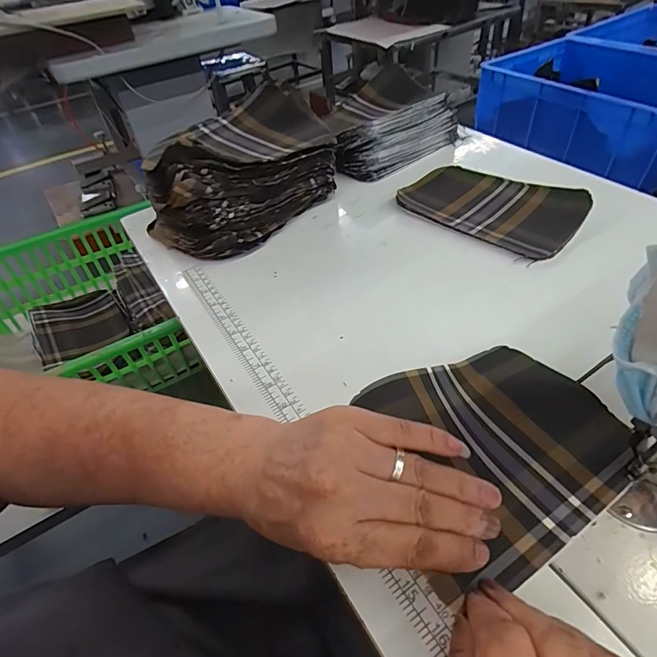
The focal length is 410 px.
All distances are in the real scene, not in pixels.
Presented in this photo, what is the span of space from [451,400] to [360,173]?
387mm

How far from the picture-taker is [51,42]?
1.243 meters

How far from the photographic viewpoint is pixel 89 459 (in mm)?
253

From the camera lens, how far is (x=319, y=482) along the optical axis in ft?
0.609

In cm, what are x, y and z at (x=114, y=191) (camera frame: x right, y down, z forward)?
(-107.6, -68.8, 211.4)

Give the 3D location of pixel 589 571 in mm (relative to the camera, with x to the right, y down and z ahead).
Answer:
(150, 140, 232)

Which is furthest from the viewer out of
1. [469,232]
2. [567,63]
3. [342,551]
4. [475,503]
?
[567,63]

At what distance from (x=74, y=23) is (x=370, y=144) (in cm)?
116.5

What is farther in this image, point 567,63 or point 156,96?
point 156,96

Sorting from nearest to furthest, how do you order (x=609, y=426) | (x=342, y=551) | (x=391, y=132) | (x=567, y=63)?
(x=342, y=551), (x=609, y=426), (x=391, y=132), (x=567, y=63)

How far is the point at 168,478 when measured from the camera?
0.240 metres

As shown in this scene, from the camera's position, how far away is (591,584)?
0.228 meters

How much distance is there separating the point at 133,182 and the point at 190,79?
593 mm

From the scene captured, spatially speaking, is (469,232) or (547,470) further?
(469,232)

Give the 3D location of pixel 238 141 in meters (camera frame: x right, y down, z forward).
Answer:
(-0.101, -0.211, 0.476)

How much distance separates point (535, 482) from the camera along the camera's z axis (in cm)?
25.7

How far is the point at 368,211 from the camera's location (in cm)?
52.8

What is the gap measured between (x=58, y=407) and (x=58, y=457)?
31 mm

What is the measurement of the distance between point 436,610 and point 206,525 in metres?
0.316

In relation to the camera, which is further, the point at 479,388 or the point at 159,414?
the point at 479,388

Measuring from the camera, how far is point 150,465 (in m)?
0.241

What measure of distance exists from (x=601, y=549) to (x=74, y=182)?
2.655 m

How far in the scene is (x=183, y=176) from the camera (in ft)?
1.345
